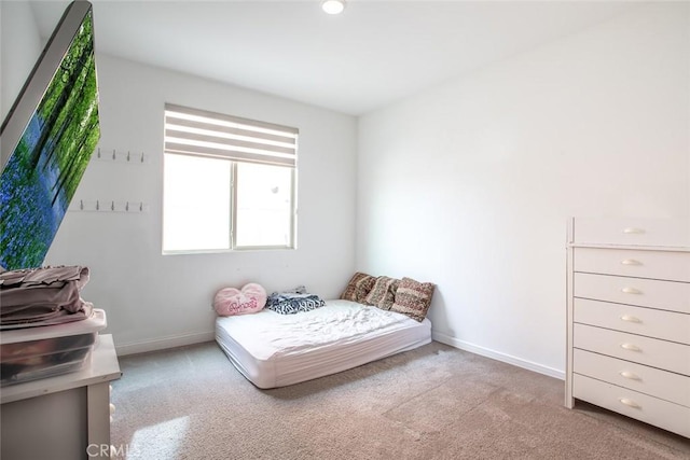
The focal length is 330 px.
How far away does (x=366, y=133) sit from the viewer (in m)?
4.35

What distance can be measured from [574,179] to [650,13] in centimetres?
111

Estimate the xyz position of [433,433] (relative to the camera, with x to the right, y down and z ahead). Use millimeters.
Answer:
(498, 1141, 1873)

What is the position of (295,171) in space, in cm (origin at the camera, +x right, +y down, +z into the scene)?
(-58, -69, 398)

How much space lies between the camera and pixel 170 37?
2580mm

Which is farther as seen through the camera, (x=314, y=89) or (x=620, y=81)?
(x=314, y=89)

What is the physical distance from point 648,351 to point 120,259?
151 inches

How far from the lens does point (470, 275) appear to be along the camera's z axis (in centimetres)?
317

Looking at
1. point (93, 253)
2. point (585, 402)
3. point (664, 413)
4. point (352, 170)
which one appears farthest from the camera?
point (352, 170)

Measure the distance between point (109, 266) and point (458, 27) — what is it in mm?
3393

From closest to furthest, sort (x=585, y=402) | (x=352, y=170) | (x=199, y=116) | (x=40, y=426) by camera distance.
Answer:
(x=40, y=426)
(x=585, y=402)
(x=199, y=116)
(x=352, y=170)

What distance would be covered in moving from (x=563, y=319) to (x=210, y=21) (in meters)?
3.40

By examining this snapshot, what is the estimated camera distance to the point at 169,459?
1646 mm

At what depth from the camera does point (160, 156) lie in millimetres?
3119

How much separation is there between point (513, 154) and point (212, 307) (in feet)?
10.4

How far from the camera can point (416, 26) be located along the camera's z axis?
2422 mm

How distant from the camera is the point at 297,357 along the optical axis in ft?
8.06

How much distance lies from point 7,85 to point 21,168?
141 cm

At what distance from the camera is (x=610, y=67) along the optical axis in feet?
7.65

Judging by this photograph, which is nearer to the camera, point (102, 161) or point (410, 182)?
point (102, 161)

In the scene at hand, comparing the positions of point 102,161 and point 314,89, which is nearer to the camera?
point 102,161

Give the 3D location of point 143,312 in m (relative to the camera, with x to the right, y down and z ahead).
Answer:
(-1.82, 0.75, 3.03)

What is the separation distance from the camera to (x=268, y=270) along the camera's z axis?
3.76 m
